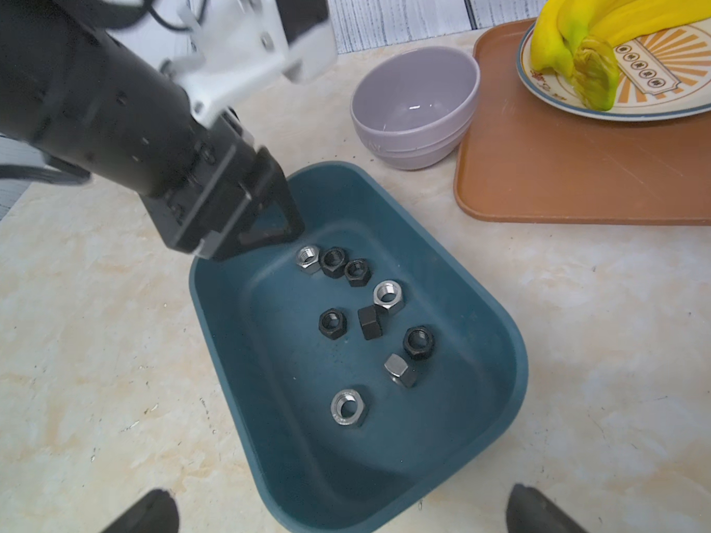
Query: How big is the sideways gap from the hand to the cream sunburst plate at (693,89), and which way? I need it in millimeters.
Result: Right: 275 millimeters.
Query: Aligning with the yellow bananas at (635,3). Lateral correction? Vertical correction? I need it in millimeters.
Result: Right: 242 millimeters, up: 162 millimeters.
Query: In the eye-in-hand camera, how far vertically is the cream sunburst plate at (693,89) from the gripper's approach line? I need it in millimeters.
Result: Up: 102 millimeters.
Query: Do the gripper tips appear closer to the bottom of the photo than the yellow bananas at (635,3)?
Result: Yes.
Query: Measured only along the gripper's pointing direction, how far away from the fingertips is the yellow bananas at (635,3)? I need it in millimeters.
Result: 304 millimeters.
